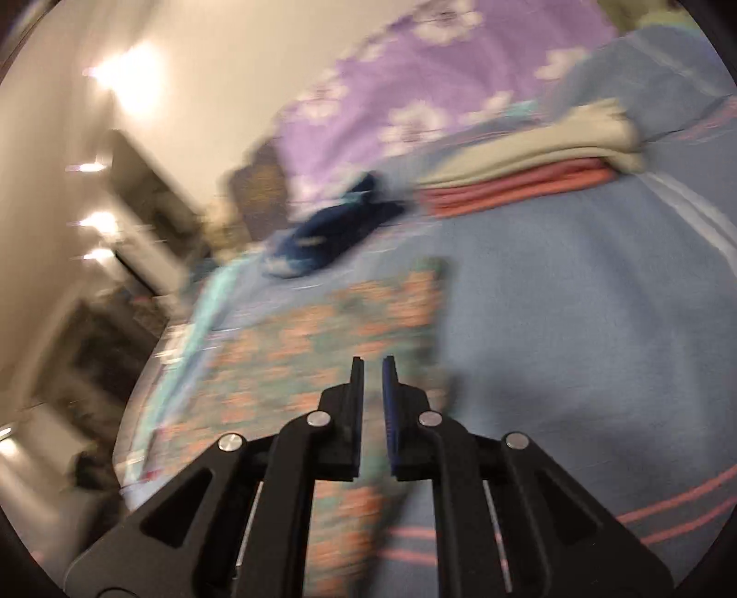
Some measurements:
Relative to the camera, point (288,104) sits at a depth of 108.7 centimeters.
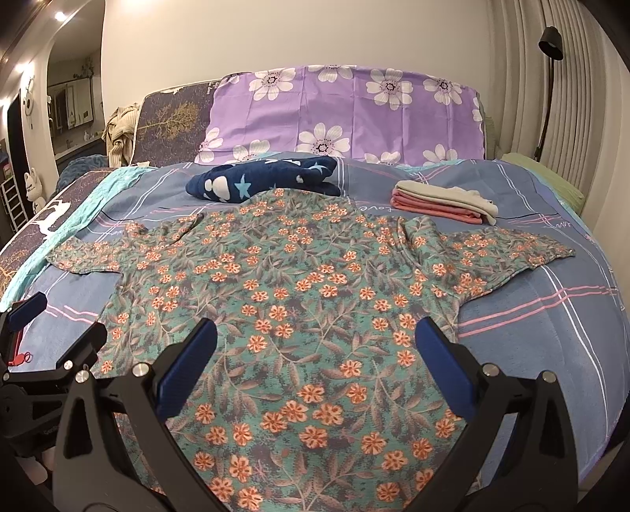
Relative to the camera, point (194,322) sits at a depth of 22.5 centimeters.
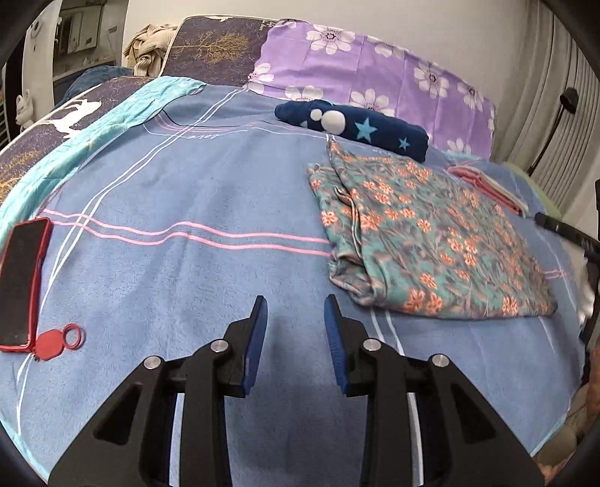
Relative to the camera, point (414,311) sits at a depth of 15.2 centimeters.
